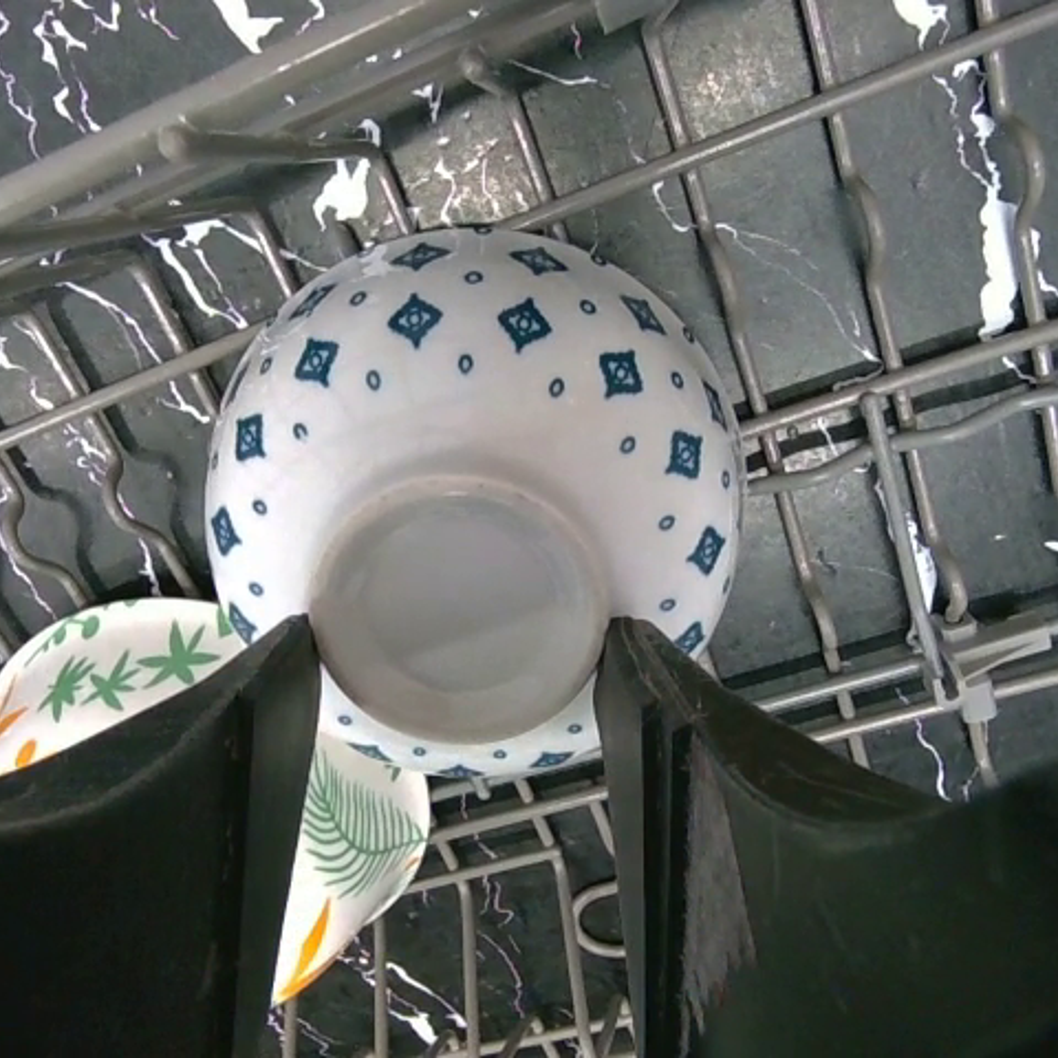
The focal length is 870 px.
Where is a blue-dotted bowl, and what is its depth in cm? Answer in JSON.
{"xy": [479, 452], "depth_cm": 12.6}
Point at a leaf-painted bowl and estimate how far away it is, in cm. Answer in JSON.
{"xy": [106, 662], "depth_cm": 19.8}
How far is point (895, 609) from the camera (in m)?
0.21
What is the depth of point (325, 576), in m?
0.13
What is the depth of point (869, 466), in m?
0.20
